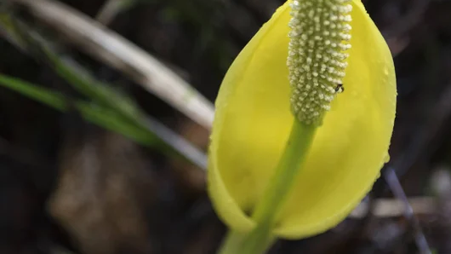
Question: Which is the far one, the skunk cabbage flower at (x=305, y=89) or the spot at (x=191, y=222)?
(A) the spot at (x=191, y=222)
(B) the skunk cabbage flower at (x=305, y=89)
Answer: A

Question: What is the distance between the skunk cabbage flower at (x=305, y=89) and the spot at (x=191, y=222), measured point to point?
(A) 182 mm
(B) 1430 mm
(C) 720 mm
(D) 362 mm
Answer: A

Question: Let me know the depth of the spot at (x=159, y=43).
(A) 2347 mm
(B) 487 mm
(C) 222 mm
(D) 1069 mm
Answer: B

